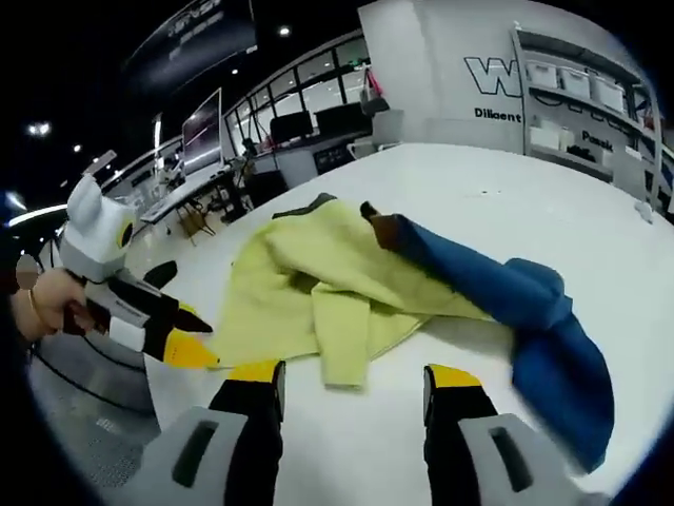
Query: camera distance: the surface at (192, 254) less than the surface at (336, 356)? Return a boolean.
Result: False
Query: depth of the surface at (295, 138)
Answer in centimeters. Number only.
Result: 248.2
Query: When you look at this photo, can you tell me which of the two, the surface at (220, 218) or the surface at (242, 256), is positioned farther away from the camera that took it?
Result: surface at (220, 218)
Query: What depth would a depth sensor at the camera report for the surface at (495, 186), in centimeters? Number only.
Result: 38.6
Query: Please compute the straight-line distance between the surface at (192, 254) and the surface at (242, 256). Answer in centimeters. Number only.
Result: 23.9
